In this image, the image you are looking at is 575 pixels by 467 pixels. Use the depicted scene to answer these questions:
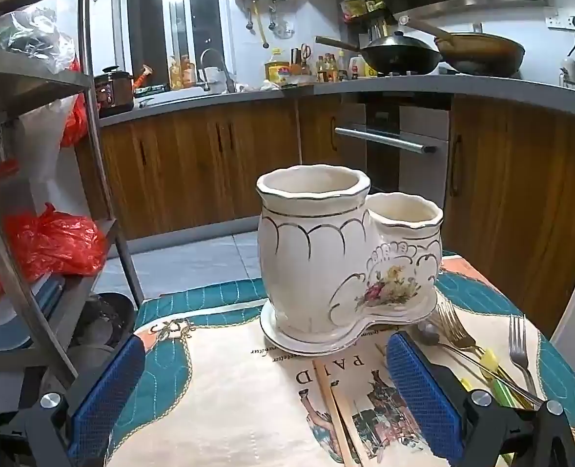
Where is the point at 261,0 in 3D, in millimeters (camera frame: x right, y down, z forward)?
(-136, -1649, 1642)

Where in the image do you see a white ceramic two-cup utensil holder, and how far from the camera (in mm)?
(345,256), 205 mm

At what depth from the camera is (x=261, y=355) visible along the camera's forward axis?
0.259 m

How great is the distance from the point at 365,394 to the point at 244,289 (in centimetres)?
18.0

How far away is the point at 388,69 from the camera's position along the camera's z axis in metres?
1.081

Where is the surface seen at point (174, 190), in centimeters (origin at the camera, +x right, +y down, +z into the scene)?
(-59.2, -23.5, 150.9)

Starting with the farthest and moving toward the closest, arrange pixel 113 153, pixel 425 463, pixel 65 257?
1. pixel 113 153
2. pixel 65 257
3. pixel 425 463

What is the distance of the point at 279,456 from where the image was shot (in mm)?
167

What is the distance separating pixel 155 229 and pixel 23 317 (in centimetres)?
134.0

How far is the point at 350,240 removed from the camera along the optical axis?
20.5 centimetres

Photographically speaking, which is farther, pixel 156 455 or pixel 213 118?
pixel 213 118

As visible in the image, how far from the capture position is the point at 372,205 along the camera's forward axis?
0.279 metres

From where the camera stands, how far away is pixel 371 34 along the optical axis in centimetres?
147.7

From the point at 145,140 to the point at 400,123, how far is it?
1191 millimetres

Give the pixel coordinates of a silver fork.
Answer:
[519, 349]

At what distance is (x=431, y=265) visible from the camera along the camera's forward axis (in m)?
0.240

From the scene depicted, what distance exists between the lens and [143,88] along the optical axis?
1739 millimetres

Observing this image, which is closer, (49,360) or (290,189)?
(290,189)

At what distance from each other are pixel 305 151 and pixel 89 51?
46.09 inches
